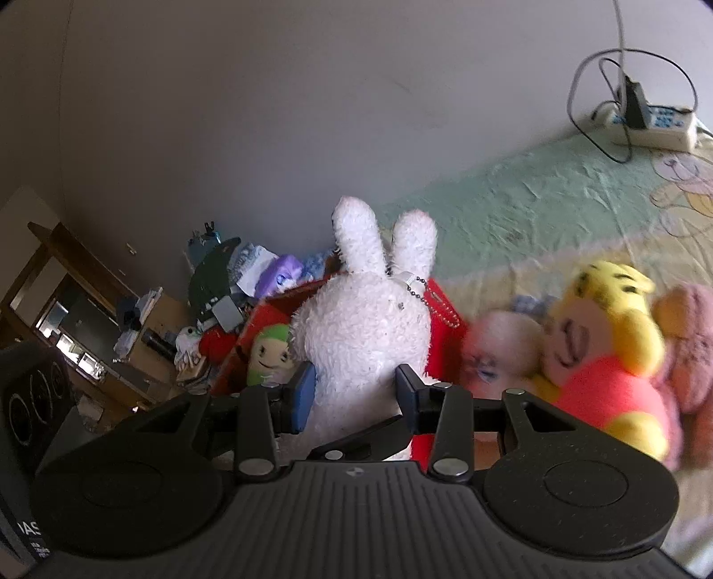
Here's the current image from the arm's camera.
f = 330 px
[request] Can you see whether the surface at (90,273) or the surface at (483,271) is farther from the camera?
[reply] The surface at (90,273).
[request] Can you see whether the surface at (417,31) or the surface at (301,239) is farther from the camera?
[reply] The surface at (301,239).
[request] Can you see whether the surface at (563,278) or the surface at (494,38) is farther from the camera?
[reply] The surface at (494,38).
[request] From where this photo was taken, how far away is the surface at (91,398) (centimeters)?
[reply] 190.4 centimetres.
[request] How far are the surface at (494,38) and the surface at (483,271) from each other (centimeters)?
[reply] 39.0 centimetres.
